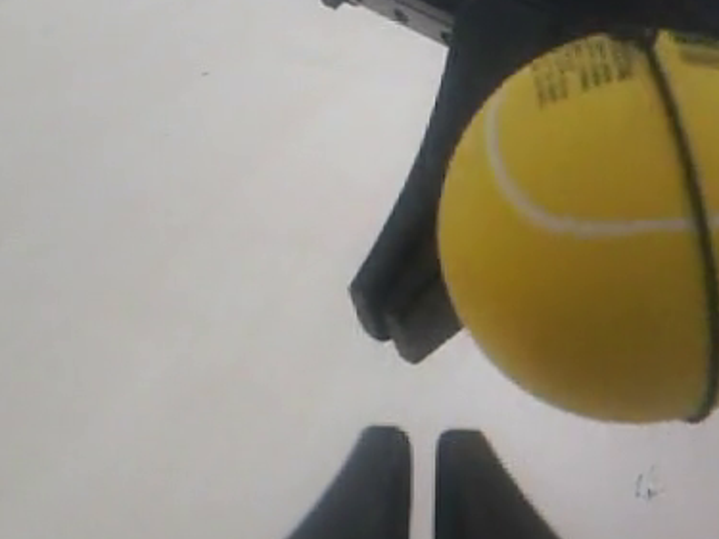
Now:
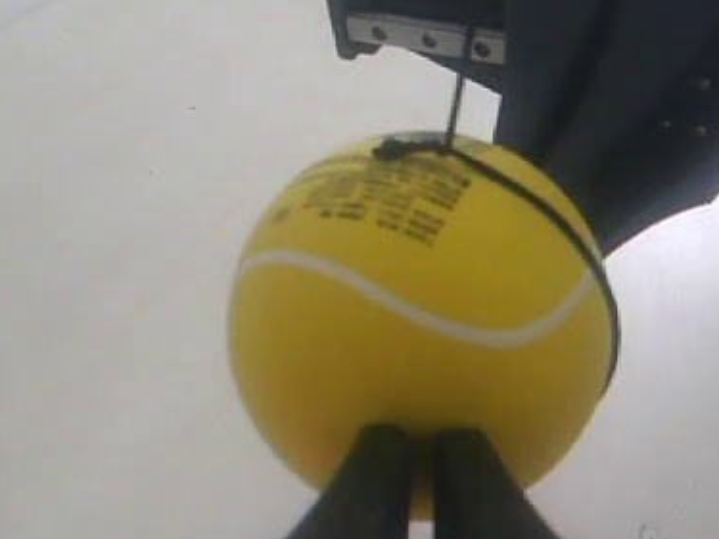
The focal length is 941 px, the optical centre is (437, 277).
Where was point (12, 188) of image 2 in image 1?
[31, 151]
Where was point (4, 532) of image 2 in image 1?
[34, 475]
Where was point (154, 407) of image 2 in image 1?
[174, 361]
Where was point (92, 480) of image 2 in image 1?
[117, 428]
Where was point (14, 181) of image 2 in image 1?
[33, 143]
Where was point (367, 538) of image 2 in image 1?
on the gripper
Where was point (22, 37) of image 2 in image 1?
[36, 2]
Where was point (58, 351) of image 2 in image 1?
[80, 307]
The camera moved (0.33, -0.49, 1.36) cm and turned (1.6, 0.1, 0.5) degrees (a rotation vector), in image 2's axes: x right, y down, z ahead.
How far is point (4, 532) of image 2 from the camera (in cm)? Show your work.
Match in image 1: (34, 475)
Lens distortion: small
With the camera's turn undone = (34, 475) rotated by (-1.6, -0.1, -0.5) degrees = (31, 506)
Disparity in x = 31 − 4 = 27 px
Pixels from centre = 31 − 437 = -406 px
Depth = (focal length × move right − pixels from centre × move ahead) ÷ disparity = (941 × 0.33 − (-406) × 1.36) ÷ 27 = (310.53 − (-552.16)) ÷ 27 = 862.69 ÷ 27 = 32.0 cm
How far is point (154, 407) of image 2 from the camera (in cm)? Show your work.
Match in image 1: (174, 361)
Lens distortion: small
With the camera's turn undone = (174, 361) rotated by (-1.6, -0.1, -0.5) degrees = (172, 390)
Disparity in x = 172 − 154 = 18 px
Pixels from centre = 172 − 437 = -265 px
Depth = (focal length × move right − pixels from centre × move ahead) ÷ disparity = (941 × 0.33 − (-265) × 1.36) ÷ 18 = (310.53 − (-360.4)) ÷ 18 = 670.93 ÷ 18 = 37.3 cm
